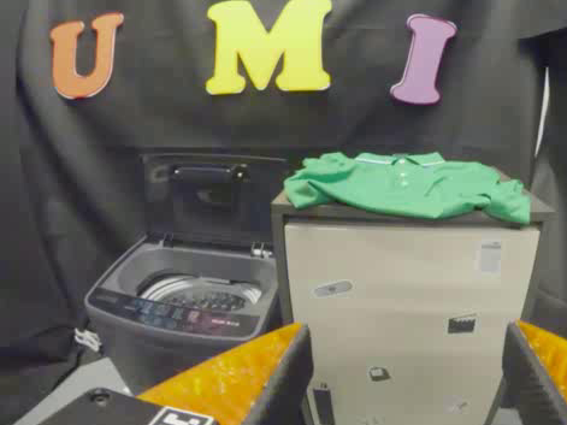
**Question:** What is the depth value of the spot at pixel 473,413? Give it in cm. Format: JSON
**Answer:** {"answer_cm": 61.4}

**Question:** What is the depth value of the spot at pixel 413,17? Give it in cm. Format: JSON
**Answer:** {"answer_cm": 93.2}

**Question:** What is the depth value of the spot at pixel 501,289? Give it in cm. Format: JSON
**Answer:** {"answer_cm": 48.8}

**Question:** What is the depth value of the spot at pixel 105,275? Give it in cm. Format: JSON
**Answer:** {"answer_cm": 79.2}

